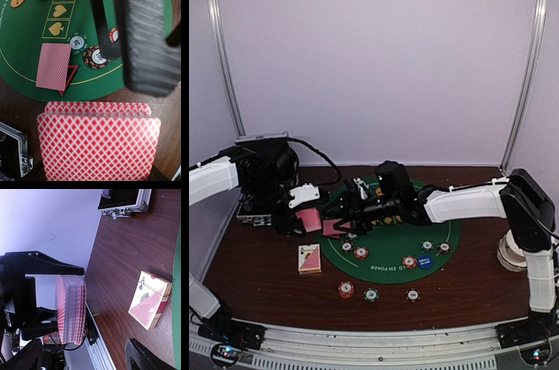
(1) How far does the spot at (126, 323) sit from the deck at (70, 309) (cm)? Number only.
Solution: 22.3
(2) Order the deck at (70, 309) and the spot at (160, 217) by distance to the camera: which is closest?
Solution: deck at (70, 309)
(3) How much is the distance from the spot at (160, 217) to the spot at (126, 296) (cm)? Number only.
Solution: 19.2
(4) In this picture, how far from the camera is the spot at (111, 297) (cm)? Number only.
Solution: 35.8
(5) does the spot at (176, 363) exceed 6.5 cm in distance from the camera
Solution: Yes.
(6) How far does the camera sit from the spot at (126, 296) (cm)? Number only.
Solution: 29.8
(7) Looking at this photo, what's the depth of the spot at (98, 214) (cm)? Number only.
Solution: 47.8
